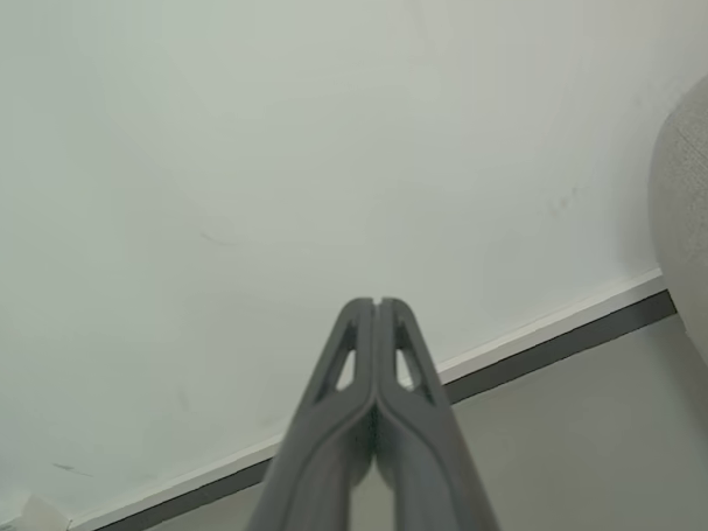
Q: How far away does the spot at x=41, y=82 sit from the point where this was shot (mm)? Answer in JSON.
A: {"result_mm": 571}
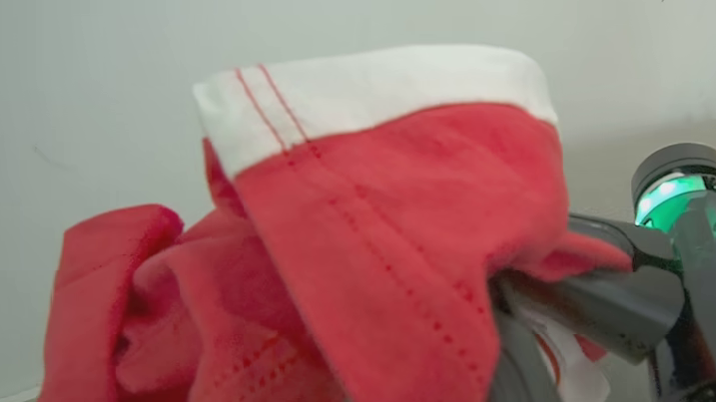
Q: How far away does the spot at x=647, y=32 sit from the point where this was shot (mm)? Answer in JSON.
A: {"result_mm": 826}
